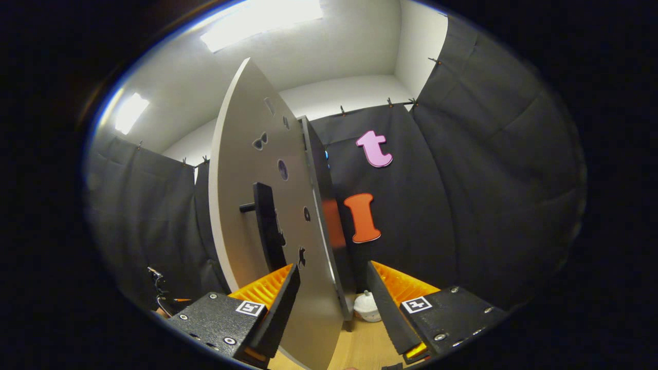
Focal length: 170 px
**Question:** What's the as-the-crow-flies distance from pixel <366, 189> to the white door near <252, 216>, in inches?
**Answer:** Approx. 32 in.

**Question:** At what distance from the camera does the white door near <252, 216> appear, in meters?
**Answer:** Approx. 0.17 m.

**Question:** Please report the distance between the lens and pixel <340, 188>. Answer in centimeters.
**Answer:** Approx. 96 cm.

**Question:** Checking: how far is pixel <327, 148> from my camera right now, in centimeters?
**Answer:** Approx. 106 cm.

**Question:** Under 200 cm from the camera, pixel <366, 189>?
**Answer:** Yes.

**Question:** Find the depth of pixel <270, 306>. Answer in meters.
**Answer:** Approx. 0.07 m.

